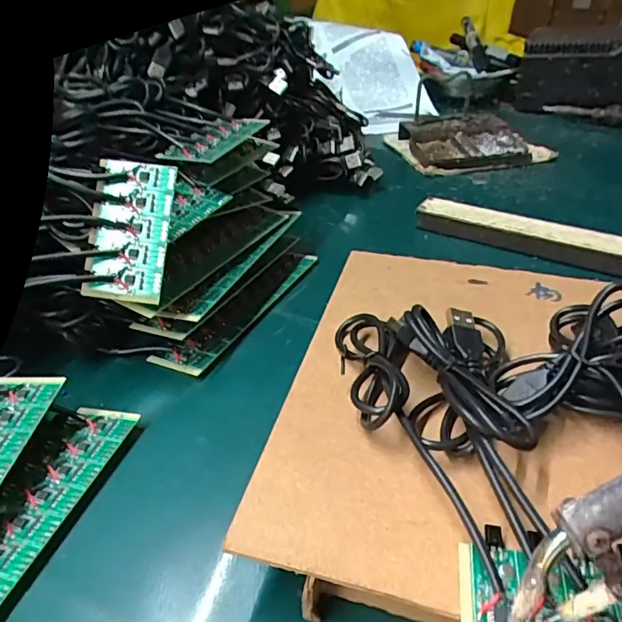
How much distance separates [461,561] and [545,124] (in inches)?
24.25

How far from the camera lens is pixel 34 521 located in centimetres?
21.2

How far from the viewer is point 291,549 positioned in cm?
17.1

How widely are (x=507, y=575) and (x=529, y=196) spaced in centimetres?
39.8

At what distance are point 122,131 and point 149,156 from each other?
2.7cm

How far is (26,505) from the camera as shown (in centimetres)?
21.8

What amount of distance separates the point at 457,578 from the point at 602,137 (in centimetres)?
60.0

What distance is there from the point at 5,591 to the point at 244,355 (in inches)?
6.00

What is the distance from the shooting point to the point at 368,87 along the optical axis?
0.729m

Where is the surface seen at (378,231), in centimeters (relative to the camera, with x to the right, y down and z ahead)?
(5.9, -6.9, 45.3)

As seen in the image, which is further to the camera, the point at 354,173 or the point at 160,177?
the point at 354,173

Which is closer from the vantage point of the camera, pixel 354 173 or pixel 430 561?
pixel 430 561

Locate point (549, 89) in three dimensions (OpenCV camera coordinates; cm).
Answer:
(29.7, -27.5, 64.7)

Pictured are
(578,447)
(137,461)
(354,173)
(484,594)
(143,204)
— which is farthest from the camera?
(354,173)

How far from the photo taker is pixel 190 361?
0.962ft

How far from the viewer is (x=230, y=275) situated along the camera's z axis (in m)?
0.313

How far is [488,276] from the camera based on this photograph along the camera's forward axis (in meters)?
0.305

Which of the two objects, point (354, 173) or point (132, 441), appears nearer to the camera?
point (132, 441)

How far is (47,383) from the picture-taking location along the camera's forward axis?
24.5 centimetres

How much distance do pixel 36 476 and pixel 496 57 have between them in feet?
2.422

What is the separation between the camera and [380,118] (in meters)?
0.677

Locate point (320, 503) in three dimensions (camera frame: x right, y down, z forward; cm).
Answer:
(0.3, 6.8, 18.5)

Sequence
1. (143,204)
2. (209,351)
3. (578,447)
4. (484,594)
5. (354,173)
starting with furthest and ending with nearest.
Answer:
(354,173) → (209,351) → (143,204) → (578,447) → (484,594)
